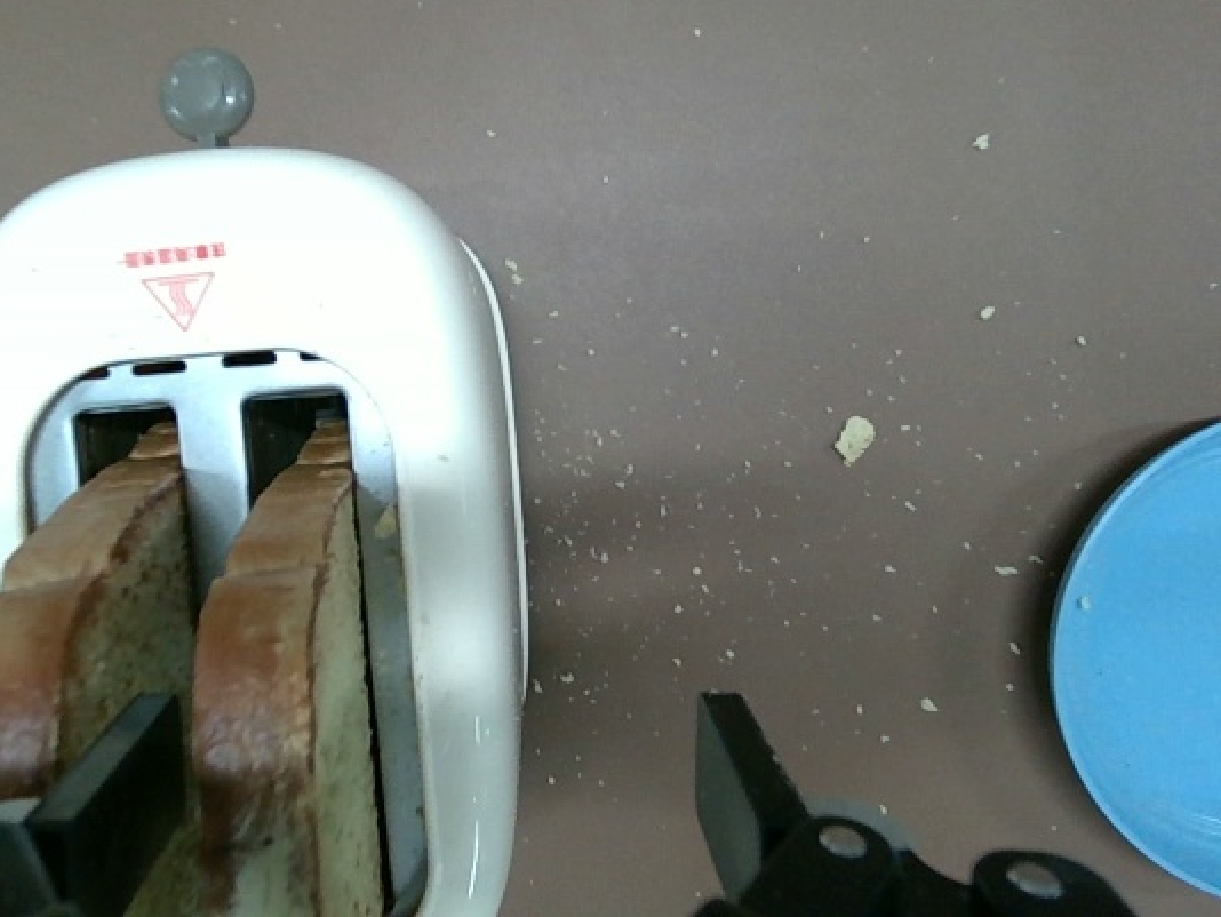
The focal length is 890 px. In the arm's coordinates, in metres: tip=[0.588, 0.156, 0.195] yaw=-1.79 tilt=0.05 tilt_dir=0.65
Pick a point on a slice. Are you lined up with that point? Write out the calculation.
Slice: at (284, 721)
Where the gripper would land: (461, 628)
Gap right in the picture ≈ -0.023 m
Gap up in the picture ≈ 0.009 m, ignoring height (the point only appears below the landing spot because of the viewpoint)
Picture right, in the arm's axes = (cos(yaw), sin(yaw)) = (cos(-1.79), sin(-1.79)) = (-0.217, -0.976)
Picture up, in the arm's axes = (-sin(yaw), cos(yaw)) = (0.976, -0.217)
Move = gap right × picture right + gap up × picture up = -0.023 × (-0.217, -0.976) + 0.009 × (0.976, -0.217) = (0.014, 0.020) m
Goal = tip + move = (0.588, 0.156) + (0.014, 0.020) = (0.602, 0.176) m
Distance to move = √(0.014² + 0.020²) = 0.024 m
Lined up (within 0.02 m)? 0.024 ≥ 0.02, so no
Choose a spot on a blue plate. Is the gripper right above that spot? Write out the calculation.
Blue plate: at (1137, 625)
Where the gripper would land: (461, 628)
Gap right in the picture ≈ 0.263 m
Gap up in the picture ≈ -0.054 m
Picture right, in the arm's axes = (cos(yaw), sin(yaw)) = (cos(-1.79), sin(-1.79)) = (-0.217, -0.976)
Picture up, in the arm's axes = (-sin(yaw), cos(yaw)) = (0.976, -0.217)
Move = gap right × picture right + gap up × picture up = 0.263 × (-0.217, -0.976) + (-0.054) × (0.976, -0.217) = (-0.110, -0.245) m
Goal = tip + move = (0.588, 0.156) + (-0.110, -0.245) = (0.478, -0.089) m
Distance to move = √((-0.110)² + (-0.245)²) = 0.269 m
Lined up (within 0.02 m)? 0.269 ≥ 0.02, so no
